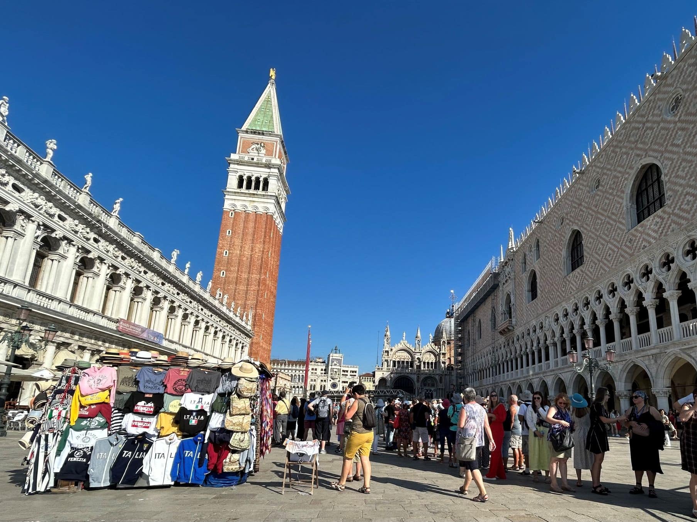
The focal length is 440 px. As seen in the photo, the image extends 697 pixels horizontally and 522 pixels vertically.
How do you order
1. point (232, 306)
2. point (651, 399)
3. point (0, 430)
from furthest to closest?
point (232, 306), point (651, 399), point (0, 430)

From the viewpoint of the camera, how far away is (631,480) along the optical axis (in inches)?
314

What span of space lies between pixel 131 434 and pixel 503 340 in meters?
38.2

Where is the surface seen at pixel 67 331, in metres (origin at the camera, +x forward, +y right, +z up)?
(19.00, -11.71, -2.95)

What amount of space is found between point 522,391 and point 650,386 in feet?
49.2

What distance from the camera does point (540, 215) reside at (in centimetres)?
3383

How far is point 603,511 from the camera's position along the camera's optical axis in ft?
18.1

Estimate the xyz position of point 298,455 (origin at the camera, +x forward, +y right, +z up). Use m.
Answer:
(6.98, -0.77, -3.04)

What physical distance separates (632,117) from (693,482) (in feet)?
70.3

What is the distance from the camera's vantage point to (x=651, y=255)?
738 inches

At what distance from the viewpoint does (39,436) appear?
6.46 meters

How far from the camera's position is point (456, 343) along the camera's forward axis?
200 feet

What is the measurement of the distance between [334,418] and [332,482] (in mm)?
10772

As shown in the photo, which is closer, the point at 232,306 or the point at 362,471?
the point at 362,471

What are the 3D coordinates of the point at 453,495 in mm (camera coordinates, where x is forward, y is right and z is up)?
(6410, 1527, -3417)

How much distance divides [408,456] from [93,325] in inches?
619

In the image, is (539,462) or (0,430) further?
(0,430)

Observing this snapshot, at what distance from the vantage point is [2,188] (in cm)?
1559

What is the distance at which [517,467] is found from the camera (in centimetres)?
942

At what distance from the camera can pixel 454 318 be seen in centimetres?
6404

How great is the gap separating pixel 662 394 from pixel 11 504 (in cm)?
2093

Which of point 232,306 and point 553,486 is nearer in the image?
point 553,486

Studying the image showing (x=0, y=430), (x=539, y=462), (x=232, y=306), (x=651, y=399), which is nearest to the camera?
(x=539, y=462)
